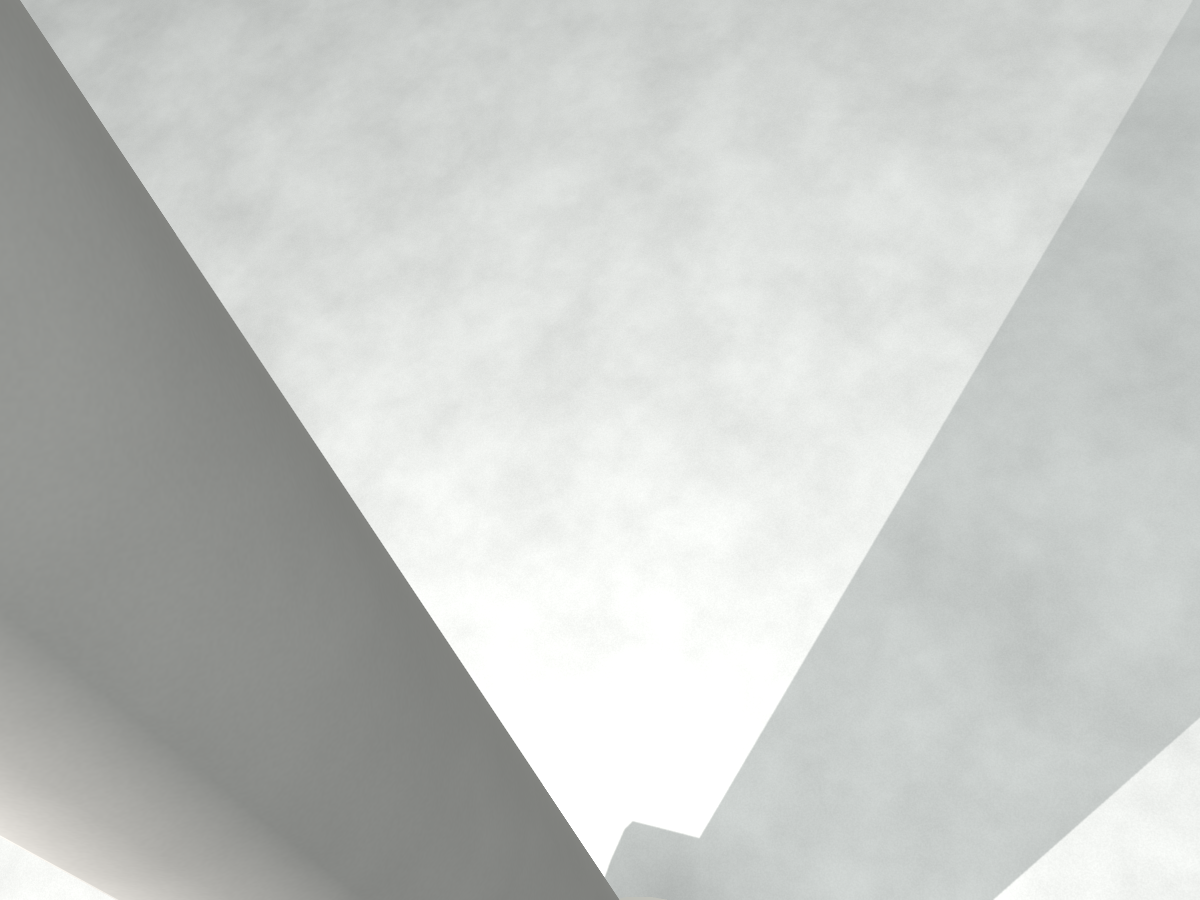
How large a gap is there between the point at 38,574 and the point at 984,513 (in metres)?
0.523

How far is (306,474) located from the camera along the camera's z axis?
0.156 m

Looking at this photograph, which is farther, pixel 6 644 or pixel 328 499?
pixel 328 499

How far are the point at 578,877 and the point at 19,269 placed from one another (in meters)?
0.211

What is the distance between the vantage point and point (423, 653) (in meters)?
0.191

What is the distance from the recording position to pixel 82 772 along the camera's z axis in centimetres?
13.8

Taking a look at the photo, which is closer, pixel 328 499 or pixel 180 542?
pixel 180 542

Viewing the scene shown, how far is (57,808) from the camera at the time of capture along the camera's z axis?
143mm

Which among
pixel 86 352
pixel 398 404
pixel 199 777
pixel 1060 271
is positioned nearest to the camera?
pixel 86 352

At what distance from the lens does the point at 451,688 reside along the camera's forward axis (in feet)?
0.668

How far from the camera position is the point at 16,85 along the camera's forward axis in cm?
10.3

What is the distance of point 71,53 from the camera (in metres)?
0.902

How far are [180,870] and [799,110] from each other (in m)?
0.632

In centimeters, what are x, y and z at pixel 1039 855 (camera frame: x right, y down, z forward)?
(18.2, 16.8, 51.2)

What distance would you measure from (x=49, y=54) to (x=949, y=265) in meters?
0.585

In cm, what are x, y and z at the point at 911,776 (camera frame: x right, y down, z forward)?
(13.5, 14.2, 53.8)

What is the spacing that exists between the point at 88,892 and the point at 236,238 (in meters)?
0.391

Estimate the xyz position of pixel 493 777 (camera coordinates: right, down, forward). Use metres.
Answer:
(-0.019, 0.058, 0.220)

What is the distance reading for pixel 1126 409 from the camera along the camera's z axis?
1.931 feet

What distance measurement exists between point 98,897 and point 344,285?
0.357 meters

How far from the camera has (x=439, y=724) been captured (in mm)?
195

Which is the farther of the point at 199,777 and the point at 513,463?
the point at 513,463

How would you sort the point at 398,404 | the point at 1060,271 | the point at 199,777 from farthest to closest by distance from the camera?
the point at 398,404, the point at 1060,271, the point at 199,777
